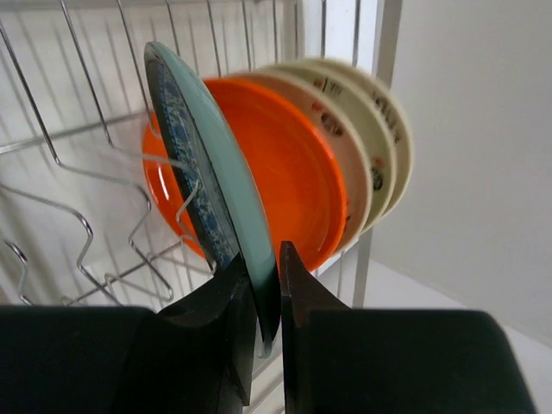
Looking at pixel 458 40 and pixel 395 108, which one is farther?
pixel 458 40

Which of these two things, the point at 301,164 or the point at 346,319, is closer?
the point at 346,319

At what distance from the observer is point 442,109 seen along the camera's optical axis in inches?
17.94

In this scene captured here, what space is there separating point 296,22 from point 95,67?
17.6 centimetres

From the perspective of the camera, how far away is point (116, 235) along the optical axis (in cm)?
26.5

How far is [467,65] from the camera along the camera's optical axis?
41.3 cm

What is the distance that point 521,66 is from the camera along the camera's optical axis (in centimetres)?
37.7

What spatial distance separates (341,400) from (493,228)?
0.536 metres

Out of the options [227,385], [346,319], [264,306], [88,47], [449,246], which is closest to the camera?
[346,319]

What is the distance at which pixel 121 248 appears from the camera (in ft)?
0.888

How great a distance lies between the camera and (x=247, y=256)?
0.108 metres

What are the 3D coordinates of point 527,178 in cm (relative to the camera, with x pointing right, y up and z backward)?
(30.7, 3.3, -42.1)

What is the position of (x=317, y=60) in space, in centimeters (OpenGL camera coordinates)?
(2.4, 10.3, -24.1)

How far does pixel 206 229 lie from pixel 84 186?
0.107 metres

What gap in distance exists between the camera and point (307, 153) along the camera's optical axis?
0.195 meters

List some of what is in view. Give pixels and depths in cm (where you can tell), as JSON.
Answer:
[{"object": "orange plate", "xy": [289, 177], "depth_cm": 21.1}, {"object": "blue plate", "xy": [203, 164]}, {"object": "cream plates", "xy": [371, 129], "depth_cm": 22.9}, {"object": "rack", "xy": [52, 147], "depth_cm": 21.2}]

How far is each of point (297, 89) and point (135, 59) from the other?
4.71 inches

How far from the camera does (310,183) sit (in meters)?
0.206
